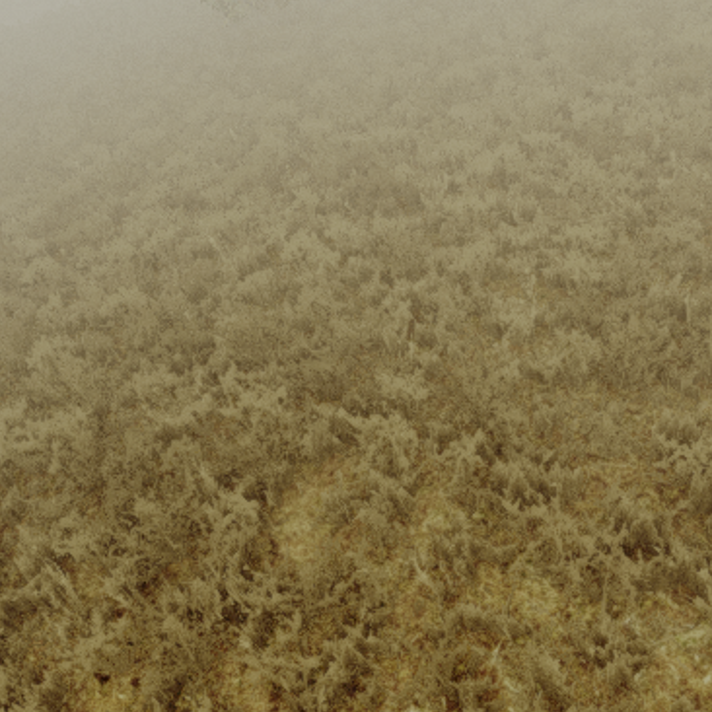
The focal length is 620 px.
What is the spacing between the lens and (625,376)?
17.6ft

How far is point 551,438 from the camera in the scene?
529 cm

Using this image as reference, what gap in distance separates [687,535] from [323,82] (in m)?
9.76

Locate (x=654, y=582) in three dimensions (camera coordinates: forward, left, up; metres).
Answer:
(4.24, -1.86, -1.39)

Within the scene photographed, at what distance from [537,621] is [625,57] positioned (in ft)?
29.2

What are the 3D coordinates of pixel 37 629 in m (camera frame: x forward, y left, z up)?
(4.98, 2.53, -2.12)

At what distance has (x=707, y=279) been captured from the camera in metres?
6.14

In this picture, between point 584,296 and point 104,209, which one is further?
point 104,209

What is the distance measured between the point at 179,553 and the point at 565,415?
132 inches

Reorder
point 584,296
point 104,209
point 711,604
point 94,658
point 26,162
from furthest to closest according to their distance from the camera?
point 26,162 → point 104,209 → point 584,296 → point 94,658 → point 711,604

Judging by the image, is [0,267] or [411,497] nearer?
[411,497]

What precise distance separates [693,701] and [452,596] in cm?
143

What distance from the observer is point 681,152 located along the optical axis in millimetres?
7127

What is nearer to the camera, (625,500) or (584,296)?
(625,500)

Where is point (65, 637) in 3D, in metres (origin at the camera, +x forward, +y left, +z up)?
(4.70, 2.17, -2.05)

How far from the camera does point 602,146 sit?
777 cm

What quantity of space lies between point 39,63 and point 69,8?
1270cm

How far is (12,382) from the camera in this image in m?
7.46

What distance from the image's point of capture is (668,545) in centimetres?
428

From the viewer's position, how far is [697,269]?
6.19 m

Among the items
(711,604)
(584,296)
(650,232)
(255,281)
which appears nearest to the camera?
(711,604)

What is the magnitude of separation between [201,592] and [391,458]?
1.86m

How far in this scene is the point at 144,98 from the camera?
46.1ft
